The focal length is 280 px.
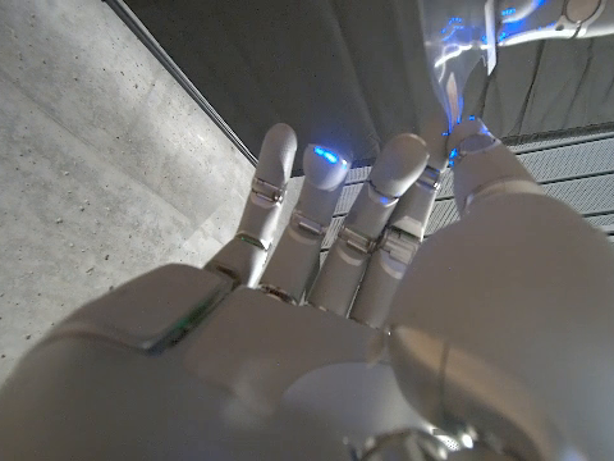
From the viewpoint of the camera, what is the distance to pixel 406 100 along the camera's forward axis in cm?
64.7

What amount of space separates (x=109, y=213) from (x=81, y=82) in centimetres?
22.9

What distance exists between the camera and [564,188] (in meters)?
1.200

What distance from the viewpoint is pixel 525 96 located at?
0.588m

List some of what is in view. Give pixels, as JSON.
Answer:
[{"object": "clear film", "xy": [447, 69]}]

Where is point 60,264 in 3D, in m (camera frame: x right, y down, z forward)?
(-0.410, 0.054, 0.544)

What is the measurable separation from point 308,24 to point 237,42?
0.507 ft

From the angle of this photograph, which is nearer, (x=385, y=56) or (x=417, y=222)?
(x=417, y=222)

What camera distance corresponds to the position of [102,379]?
5.3cm

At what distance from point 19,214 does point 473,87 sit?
85.4 centimetres

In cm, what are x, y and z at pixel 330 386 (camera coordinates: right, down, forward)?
(0.5, 3.1, 6.0)

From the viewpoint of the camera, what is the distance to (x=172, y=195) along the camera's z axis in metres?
0.777

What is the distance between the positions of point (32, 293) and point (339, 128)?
0.665 m

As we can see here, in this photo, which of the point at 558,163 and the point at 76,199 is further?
the point at 558,163

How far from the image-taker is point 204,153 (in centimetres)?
90.7

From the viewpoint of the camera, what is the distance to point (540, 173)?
1272mm

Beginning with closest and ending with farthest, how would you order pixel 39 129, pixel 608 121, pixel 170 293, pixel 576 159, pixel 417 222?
pixel 170 293 → pixel 417 222 → pixel 39 129 → pixel 608 121 → pixel 576 159

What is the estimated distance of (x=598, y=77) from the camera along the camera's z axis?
1.722 feet
